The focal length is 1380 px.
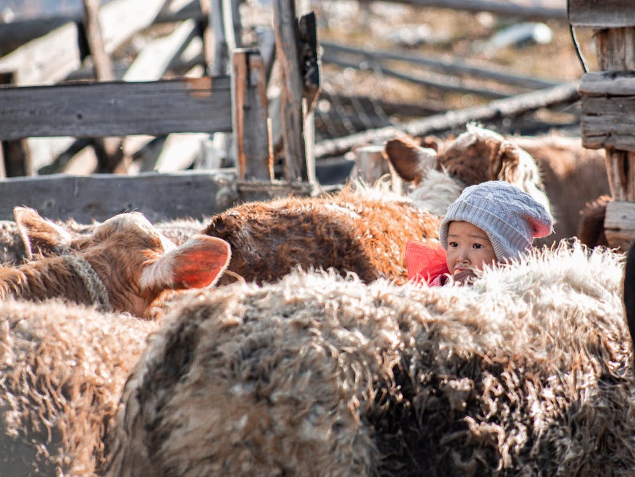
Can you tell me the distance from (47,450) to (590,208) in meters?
6.54

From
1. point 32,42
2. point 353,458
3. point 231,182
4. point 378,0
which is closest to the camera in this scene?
point 353,458

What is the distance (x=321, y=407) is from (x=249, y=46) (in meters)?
14.1

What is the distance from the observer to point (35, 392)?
3168mm

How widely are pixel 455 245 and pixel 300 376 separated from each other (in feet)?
9.49

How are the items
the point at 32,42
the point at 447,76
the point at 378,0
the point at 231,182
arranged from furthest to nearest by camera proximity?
the point at 447,76 > the point at 378,0 > the point at 32,42 > the point at 231,182

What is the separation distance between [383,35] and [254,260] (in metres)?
35.3

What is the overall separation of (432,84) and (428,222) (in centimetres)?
1799

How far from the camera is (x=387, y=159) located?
9.17 meters

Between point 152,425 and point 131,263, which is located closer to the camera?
point 152,425

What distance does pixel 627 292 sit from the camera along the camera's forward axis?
2988 millimetres

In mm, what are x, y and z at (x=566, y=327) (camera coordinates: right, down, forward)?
(628, 223, 3488)

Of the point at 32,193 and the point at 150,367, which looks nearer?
the point at 150,367

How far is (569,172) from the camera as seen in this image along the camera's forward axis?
13412 mm

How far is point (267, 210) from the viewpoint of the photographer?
6210mm

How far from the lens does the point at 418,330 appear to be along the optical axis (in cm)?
316

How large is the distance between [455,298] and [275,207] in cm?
298

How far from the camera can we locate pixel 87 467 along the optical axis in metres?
3.14

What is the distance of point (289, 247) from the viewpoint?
5.90 m

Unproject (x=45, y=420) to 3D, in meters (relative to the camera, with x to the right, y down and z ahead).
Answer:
(-0.62, 0.41, 3.14)

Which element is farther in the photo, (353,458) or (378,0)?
(378,0)

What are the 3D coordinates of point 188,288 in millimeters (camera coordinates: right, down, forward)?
(-436, 168, 4663)

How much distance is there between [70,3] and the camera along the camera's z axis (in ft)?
85.0
